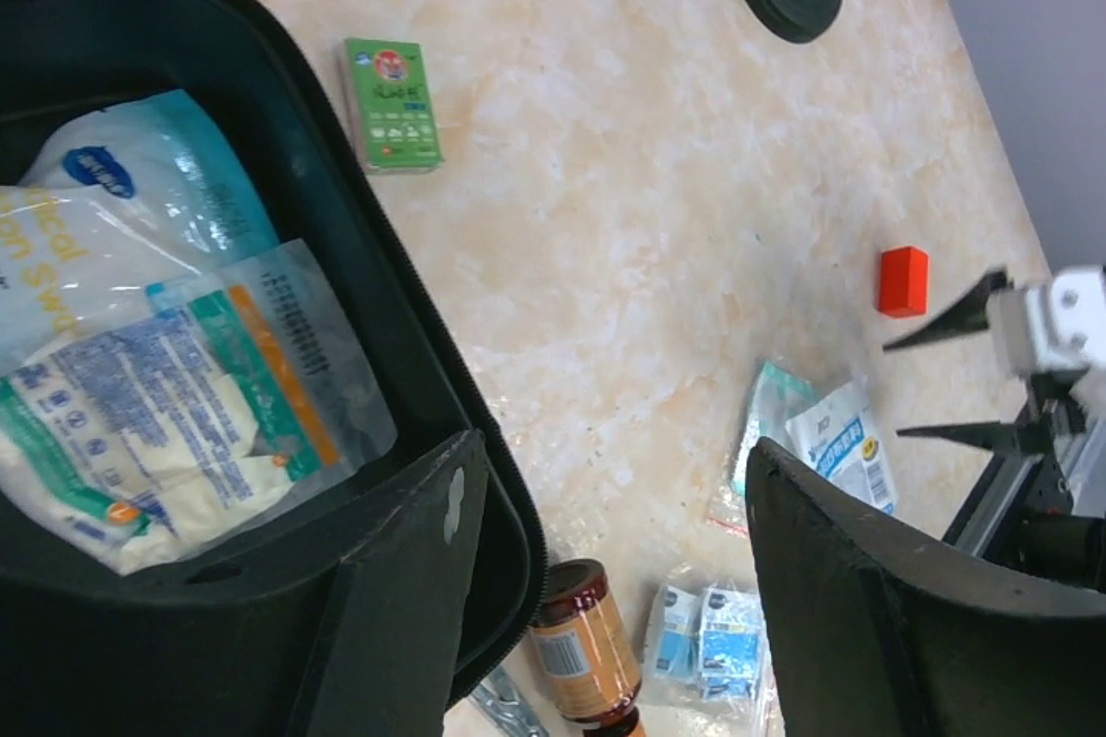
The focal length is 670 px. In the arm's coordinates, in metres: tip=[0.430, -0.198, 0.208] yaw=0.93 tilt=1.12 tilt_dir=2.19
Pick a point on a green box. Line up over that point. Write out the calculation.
Green box: pixel (394, 122)
Spot straight below the gripper: (395, 465)
Gap right in the image ~ -0.016 m
Gap up in the image ~ 0.155 m
Image right, in the arm's axes = (cos(yaw), sin(yaw)) = (cos(0.93), sin(0.93)) = (0.598, 0.802)
Image up, in the arm's axes = (-sin(yaw), cos(yaw)) = (-0.802, 0.598)
Move = gap right * image right + gap up * image up = -0.016 * (0.598, 0.802) + 0.155 * (-0.802, 0.598) = (-0.134, 0.080) m
New position = tip + move = (0.430, -0.198) + (-0.134, 0.080) = (0.296, -0.118) m
Distance to move = sqrt((-0.134)**2 + 0.080**2) = 0.156 m
Lined up before moving (within 0.02 m)? 0.156 >= 0.02, so no
